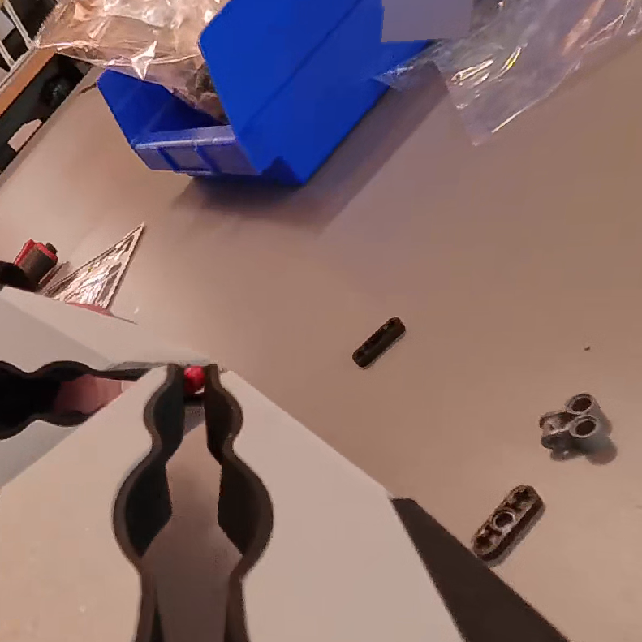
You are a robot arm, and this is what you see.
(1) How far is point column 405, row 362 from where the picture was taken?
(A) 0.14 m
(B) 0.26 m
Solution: (B)
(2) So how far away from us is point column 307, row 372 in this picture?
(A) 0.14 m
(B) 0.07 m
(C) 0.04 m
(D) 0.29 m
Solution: (D)
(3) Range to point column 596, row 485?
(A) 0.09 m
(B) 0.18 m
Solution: (B)
